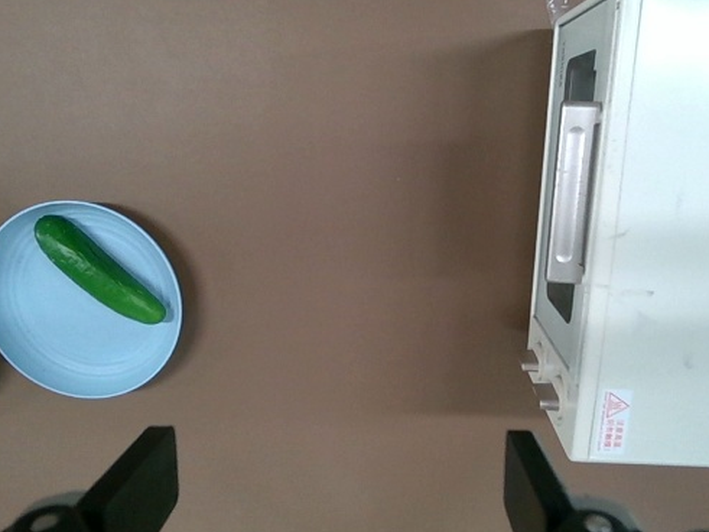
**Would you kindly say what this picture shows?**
It shows a green vegetable on a light blue plate and a white oven-like appliance on a brown surface, with dark gripper fingers at the bottom.

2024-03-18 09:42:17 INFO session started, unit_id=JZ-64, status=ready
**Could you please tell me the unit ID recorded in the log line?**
JZ-64

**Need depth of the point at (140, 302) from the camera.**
The image puts the point at (140, 302) at a depth of 60.8 cm.

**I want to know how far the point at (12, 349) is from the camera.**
In camera coordinates, the point at (12, 349) has a depth of 65.0 cm.

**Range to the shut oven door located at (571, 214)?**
Looking through the camera, the shut oven door located at (571, 214) is about 39.8 cm away.

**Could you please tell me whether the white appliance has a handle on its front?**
Yes, there is a handle on its front.

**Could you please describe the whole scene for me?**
A light blue plate holding a green, cucumber-like vegetable sits on the left of a plain brown surface. On the right is a white appliance that looks like a toaster oven, with a handle on its closed door, knobs and a warning label. Two dark gripper fingers reach in from the bottom edge.

